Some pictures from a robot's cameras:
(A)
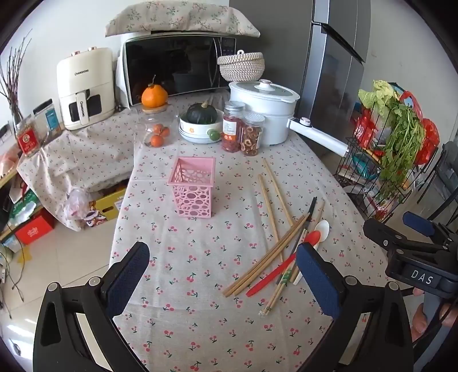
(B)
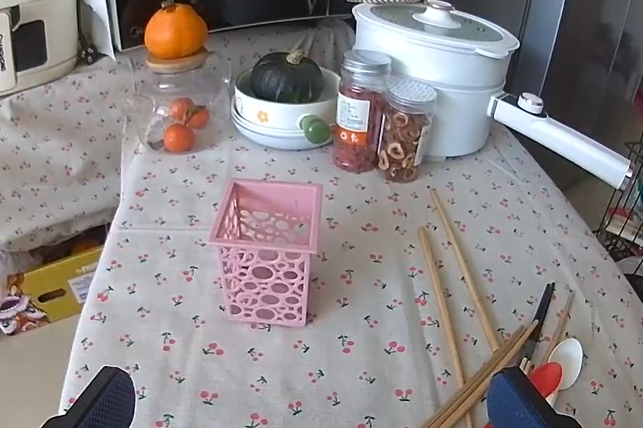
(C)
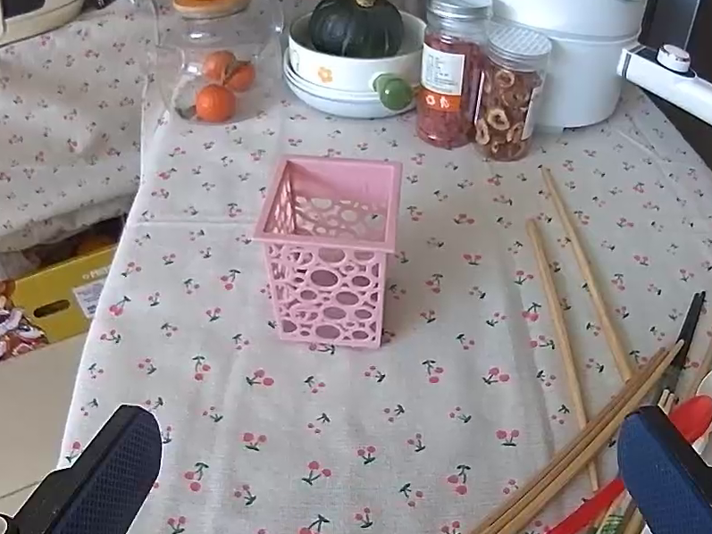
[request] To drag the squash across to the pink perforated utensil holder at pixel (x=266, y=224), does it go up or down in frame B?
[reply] down
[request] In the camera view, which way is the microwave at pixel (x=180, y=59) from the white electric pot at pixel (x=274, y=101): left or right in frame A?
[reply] left
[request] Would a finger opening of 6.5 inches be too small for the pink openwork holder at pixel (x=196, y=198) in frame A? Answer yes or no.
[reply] no
